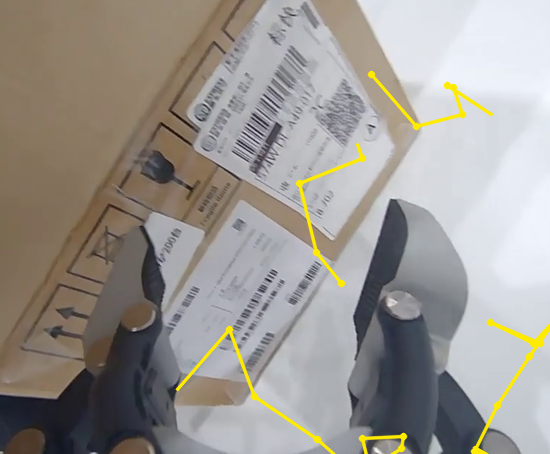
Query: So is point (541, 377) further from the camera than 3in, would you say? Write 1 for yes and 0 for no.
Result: 1
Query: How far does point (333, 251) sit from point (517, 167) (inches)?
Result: 4.7in
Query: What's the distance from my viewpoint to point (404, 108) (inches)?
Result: 8.5in
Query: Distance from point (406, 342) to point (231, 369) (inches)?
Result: 6.9in
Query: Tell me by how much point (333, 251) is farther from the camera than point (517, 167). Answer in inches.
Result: 1.8in
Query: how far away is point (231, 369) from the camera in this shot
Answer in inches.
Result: 9.0in
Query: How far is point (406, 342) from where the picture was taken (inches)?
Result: 3.0in
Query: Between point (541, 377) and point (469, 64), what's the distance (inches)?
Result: 7.6in
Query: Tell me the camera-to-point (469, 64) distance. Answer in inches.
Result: 9.1in
